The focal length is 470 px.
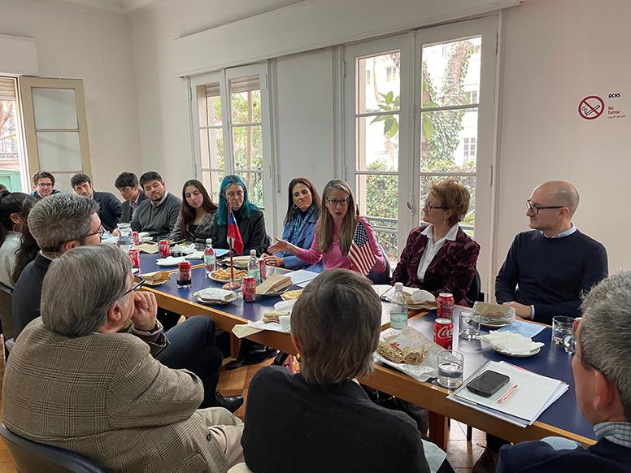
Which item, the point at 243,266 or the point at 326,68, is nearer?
the point at 243,266

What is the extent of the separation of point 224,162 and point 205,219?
1814 mm

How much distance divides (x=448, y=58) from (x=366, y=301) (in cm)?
295

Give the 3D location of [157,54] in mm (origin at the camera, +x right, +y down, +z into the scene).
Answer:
(-2017, -2318, 5915)

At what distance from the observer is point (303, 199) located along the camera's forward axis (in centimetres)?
343

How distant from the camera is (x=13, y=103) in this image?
5.81 meters

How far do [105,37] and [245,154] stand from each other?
2.63 metres

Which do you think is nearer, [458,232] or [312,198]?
[458,232]

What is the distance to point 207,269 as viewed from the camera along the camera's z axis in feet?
9.28

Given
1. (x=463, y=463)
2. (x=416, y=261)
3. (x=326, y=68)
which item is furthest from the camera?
(x=326, y=68)

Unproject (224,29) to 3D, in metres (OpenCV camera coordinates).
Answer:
(-0.97, -2.20, 4.94)

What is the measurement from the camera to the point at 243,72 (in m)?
4.96

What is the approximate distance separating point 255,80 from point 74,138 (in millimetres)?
2503

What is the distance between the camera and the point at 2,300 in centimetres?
239

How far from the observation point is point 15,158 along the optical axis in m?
6.49

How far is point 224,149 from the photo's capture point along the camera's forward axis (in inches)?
213

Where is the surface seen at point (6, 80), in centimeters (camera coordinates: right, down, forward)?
(-360, -182, 541)

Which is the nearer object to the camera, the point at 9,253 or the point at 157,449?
the point at 157,449

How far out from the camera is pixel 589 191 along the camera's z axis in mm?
2957

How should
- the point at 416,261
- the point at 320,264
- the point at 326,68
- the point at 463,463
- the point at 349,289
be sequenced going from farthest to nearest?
the point at 326,68, the point at 320,264, the point at 416,261, the point at 463,463, the point at 349,289

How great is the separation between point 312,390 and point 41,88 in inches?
229

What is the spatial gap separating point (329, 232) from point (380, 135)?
133 centimetres

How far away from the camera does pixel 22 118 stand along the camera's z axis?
5.48 meters
